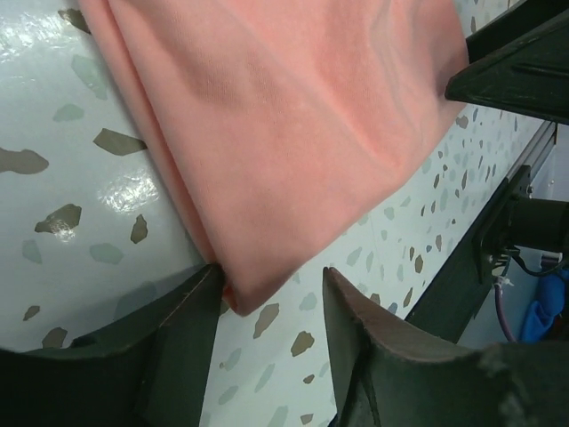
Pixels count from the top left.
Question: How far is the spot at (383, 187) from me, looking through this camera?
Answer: 7.5 in.

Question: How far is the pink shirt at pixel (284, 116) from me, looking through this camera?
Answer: 5.5 in.

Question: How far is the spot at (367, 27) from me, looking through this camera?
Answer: 6.6 in.

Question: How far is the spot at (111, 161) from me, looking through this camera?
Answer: 4.6 in.

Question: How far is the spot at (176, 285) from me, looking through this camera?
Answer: 5.5 in.

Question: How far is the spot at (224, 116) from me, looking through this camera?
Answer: 5.0 in.

